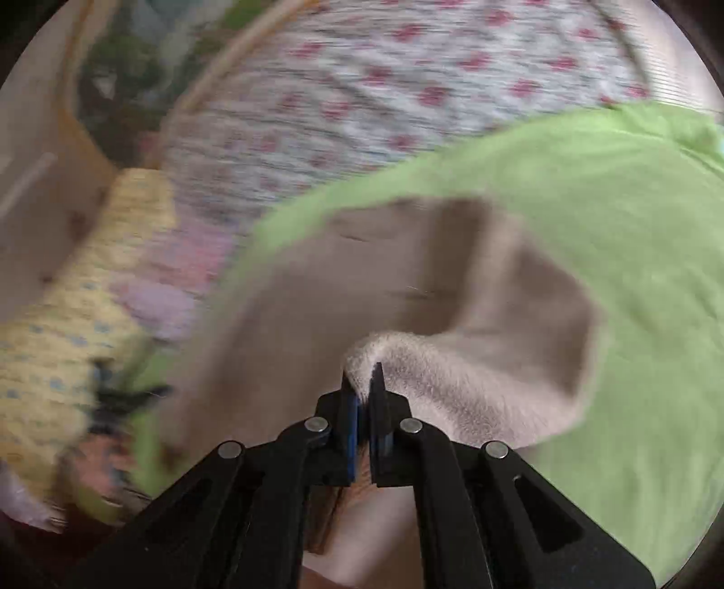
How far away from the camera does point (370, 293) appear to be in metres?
0.36

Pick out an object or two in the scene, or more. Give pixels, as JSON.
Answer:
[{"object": "green cloth", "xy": [634, 272]}, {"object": "yellow patterned garment", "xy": [67, 339]}]

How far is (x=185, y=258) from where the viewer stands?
63.1cm

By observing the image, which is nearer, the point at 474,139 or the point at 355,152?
the point at 474,139

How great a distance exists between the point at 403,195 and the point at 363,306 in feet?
0.79

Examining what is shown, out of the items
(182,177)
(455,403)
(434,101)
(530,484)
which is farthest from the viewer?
(182,177)

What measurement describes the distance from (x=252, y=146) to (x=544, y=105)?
0.61 m

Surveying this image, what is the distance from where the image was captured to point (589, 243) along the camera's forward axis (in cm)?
22.9

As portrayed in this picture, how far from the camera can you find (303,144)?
0.51m

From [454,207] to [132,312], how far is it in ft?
2.54

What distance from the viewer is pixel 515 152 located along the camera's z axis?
36.8 cm

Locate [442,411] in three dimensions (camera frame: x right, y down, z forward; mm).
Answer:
(44, 59, 134)

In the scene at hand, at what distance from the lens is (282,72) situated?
0.39 meters

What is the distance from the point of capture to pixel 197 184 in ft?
2.09

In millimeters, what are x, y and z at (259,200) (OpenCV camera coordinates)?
(-257, -253, 647)

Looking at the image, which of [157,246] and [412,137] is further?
[157,246]

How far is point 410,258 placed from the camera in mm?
365

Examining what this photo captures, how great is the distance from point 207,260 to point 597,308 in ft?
2.58
